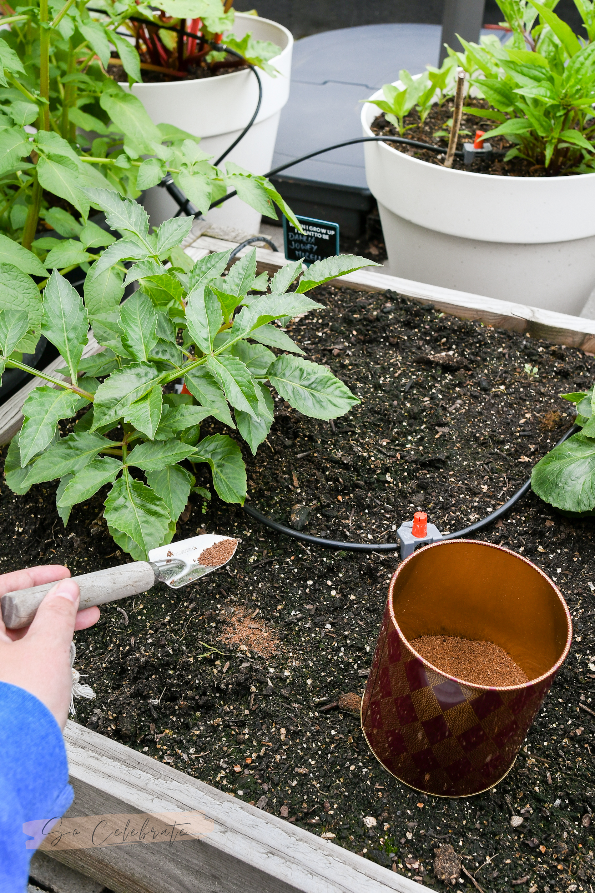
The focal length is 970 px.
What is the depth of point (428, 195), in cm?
117.3
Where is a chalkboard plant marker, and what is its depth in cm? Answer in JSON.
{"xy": [310, 240], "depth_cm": 115.9}
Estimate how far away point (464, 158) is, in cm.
121.1
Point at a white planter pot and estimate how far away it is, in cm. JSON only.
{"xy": [226, 120], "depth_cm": 135.6}
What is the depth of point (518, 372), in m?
1.09
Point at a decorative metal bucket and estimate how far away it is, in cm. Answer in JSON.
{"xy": [447, 706], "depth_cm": 68.2}
